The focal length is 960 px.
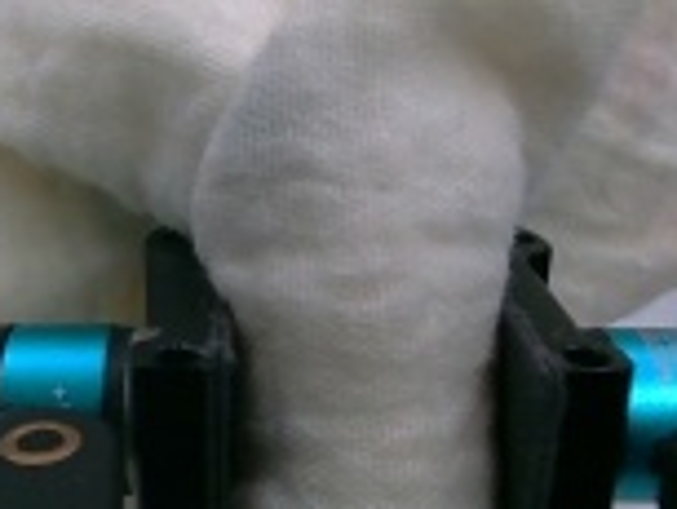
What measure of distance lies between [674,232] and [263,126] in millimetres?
67

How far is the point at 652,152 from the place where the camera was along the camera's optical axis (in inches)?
4.80

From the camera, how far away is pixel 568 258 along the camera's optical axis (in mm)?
128

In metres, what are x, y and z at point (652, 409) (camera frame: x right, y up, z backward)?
(0.026, -0.013, -0.082)

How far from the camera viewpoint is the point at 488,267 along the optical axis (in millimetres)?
88

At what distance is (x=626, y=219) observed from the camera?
126 mm

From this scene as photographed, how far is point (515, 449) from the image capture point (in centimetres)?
8.3

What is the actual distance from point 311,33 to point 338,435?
3.4 centimetres

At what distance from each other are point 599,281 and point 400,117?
57 millimetres

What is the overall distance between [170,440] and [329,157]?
0.03 meters

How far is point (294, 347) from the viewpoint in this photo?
0.271 feet

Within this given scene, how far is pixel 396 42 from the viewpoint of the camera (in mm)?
84

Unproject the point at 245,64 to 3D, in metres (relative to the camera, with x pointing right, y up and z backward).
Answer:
(-0.009, 0.018, -0.090)

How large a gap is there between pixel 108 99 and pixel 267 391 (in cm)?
3.3

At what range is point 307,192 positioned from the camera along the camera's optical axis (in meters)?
0.08

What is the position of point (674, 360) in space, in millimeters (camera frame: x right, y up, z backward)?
(28, -9, -85)

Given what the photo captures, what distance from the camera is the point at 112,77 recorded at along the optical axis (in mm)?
93
